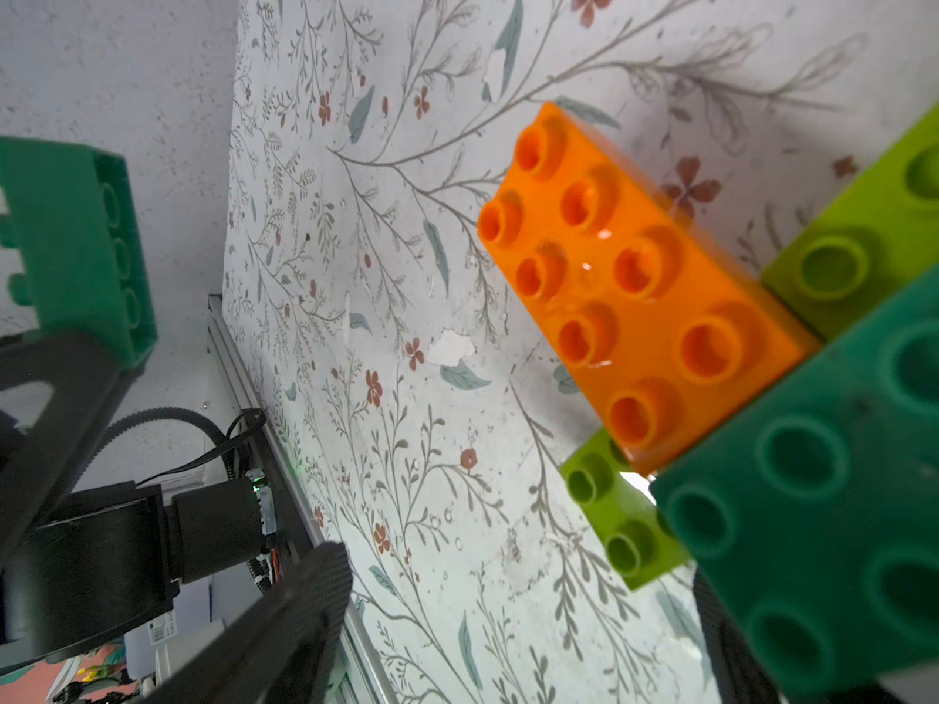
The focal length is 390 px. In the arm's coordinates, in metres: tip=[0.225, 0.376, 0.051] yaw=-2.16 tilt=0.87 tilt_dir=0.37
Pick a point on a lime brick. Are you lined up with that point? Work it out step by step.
Lime brick: at (622, 518)
Going straight down, the gripper lands at: (602, 523)
Offset right in the image ≈ 0.018 m
Offset up in the image ≈ 0.013 m
Image right, in the arm's axes = (cos(yaw), sin(yaw)) = (cos(-2.16), sin(-2.16)) = (-0.556, -0.831)
Image up, in the arm's axes = (-sin(yaw), cos(yaw)) = (0.831, -0.556)
Move = offset right × image right + offset up × image up = 0.018 × (-0.556, -0.831) + 0.013 × (0.831, -0.556) = (0.001, -0.022) m
New position = tip + move = (0.225, 0.376) + (0.001, -0.022) = (0.226, 0.354) m
Length of the move = √(0.001² + (-0.022)²) = 0.022 m
Lined up (within 0.02 m)? 0.022 ≥ 0.02, so no
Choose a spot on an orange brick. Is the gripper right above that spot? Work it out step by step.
Orange brick: at (628, 286)
Going straight down, the gripper lands at: (602, 523)
Offset right in the image ≈ 0.030 m
Offset up in the image ≈ 0.061 m
Image right, in the arm's axes = (cos(yaw), sin(yaw)) = (cos(-2.16), sin(-2.16)) = (-0.556, -0.831)
Image up, in the arm's axes = (-sin(yaw), cos(yaw)) = (0.831, -0.556)
Move = offset right × image right + offset up × image up = 0.030 × (-0.556, -0.831) + 0.061 × (0.831, -0.556) = (0.034, -0.059) m
New position = tip + move = (0.225, 0.376) + (0.034, -0.059) = (0.259, 0.317) m
Length of the move = √(0.034² + (-0.059)²) = 0.068 m
Lined up (within 0.02 m)? 0.068 ≥ 0.02, so no
